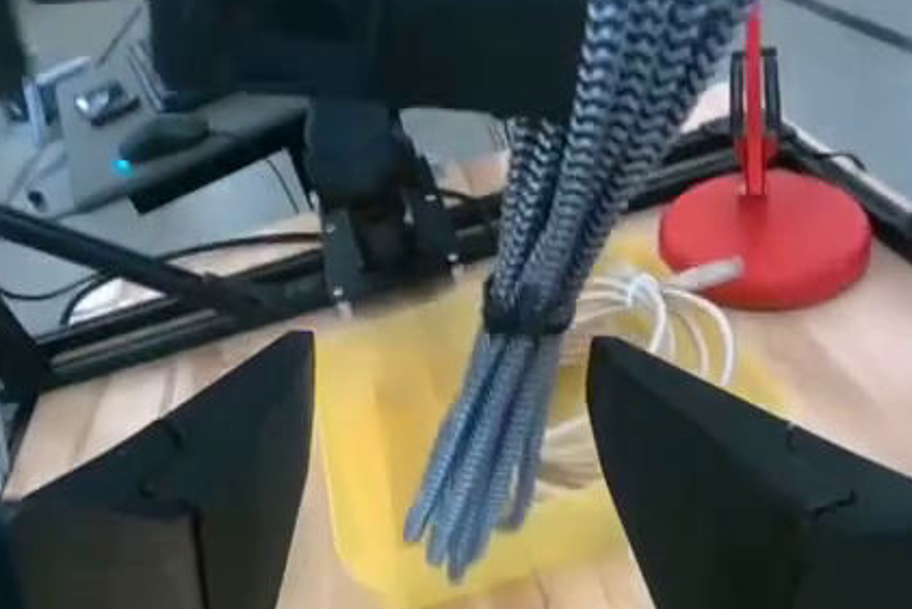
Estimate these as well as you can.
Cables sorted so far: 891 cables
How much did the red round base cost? I can't tell from the image.
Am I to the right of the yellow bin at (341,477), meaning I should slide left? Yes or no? Yes
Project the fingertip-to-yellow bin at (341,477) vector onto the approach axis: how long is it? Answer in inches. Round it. 12 in
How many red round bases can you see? I can see one red round base.
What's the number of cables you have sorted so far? I have sorted 891 cables so far.
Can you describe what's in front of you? A bundle of grey-blue braided cable hangs between two black gripper fingers, above a yellow tray holding a coiled white cable. The tray sits on a wooden surface with a black frame along its edges, and a red stand with a round base is at the back right. Another black gripper is visible at the back, with a desk and some devices beyond it.
